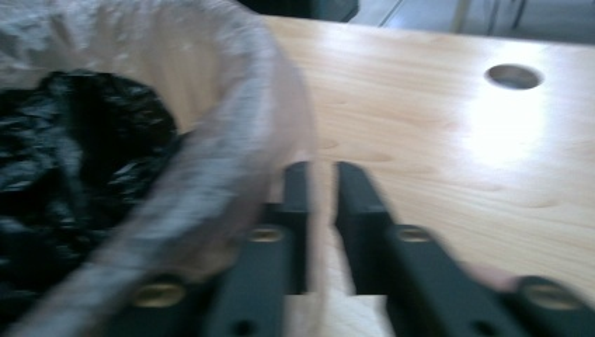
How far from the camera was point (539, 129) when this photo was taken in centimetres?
26.5

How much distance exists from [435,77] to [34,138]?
353mm

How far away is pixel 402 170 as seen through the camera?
0.252 metres

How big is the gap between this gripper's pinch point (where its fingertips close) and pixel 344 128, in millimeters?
194

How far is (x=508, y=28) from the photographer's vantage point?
169.0cm

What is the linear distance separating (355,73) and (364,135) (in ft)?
0.358

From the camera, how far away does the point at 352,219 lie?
78 millimetres

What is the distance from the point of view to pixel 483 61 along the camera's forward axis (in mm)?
346

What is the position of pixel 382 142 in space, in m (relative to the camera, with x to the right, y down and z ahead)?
(0.079, -0.024, 0.277)

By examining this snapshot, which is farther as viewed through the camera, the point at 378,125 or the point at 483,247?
the point at 378,125

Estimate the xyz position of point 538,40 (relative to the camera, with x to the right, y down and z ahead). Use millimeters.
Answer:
(1263, -675, 1577)

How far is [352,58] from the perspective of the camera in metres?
0.383

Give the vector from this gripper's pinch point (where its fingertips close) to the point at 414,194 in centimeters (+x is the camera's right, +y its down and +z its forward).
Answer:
(8.3, 1.1, 12.3)

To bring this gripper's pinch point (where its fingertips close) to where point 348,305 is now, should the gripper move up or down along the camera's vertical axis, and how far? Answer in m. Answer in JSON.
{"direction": "down", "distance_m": 0.075}

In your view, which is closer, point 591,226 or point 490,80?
point 591,226

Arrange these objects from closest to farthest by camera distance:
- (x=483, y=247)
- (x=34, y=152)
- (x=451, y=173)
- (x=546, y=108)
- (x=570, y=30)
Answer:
(x=34, y=152)
(x=483, y=247)
(x=451, y=173)
(x=546, y=108)
(x=570, y=30)

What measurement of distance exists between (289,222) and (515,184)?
8.94 inches

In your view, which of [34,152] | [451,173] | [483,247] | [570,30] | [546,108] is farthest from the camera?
[570,30]

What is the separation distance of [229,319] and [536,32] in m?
2.188

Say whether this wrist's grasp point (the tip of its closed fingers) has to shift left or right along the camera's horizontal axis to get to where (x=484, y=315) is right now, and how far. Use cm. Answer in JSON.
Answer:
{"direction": "right", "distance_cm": 2.1}

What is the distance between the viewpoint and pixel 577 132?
0.845 feet

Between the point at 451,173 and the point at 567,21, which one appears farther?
the point at 567,21

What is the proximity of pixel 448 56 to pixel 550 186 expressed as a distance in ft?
0.655

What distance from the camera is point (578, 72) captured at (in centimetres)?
31.3

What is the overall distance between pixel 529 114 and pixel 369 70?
16.6 centimetres

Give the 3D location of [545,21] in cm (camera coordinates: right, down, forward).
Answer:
(139.5, -82.7, 169.5)

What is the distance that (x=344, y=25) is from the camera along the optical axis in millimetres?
451
